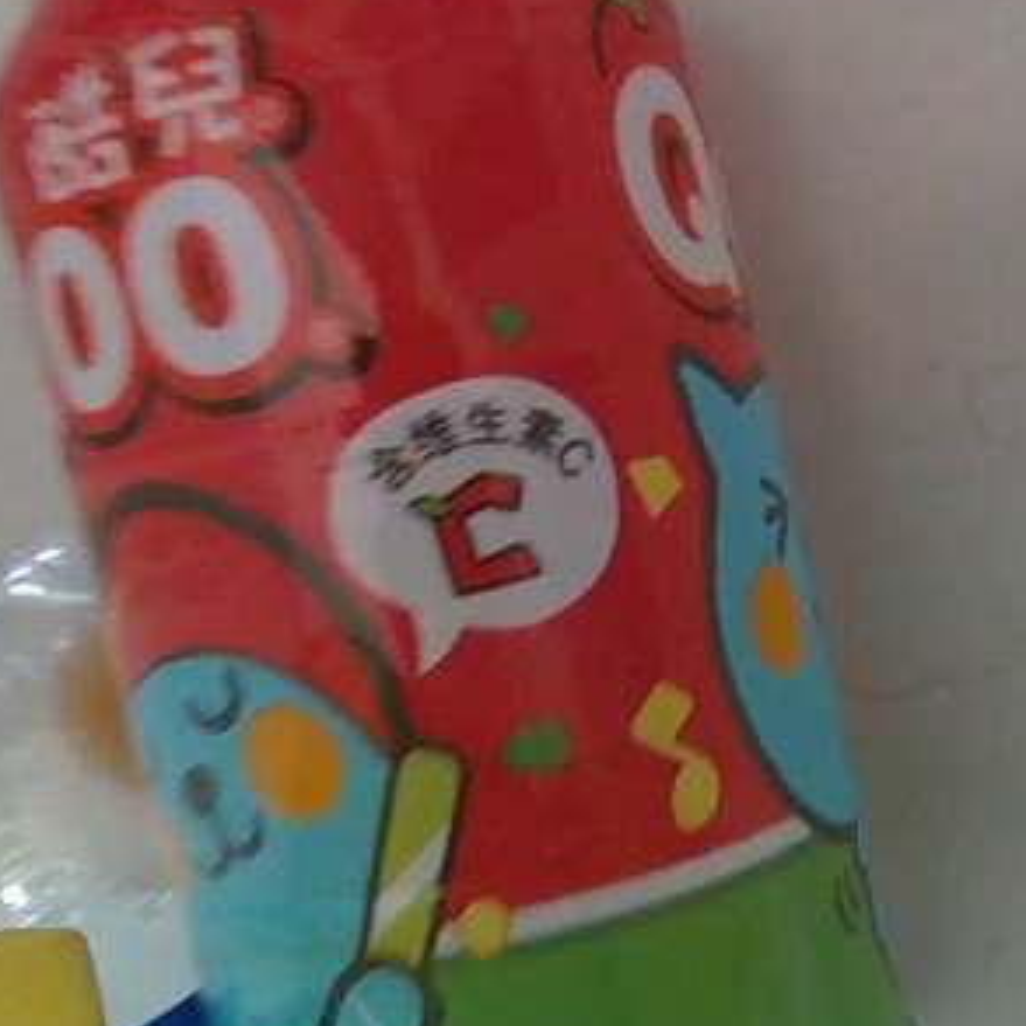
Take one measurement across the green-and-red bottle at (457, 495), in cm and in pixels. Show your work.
Actual size ≈ 5.4 cm
Edge pixels: (105, 573), (776, 425)
Size in the image = √((776 − 105)² + (573 − 425)²) = 687 px
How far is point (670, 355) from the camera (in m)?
0.104
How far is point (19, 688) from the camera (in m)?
0.174
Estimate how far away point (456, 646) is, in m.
0.097
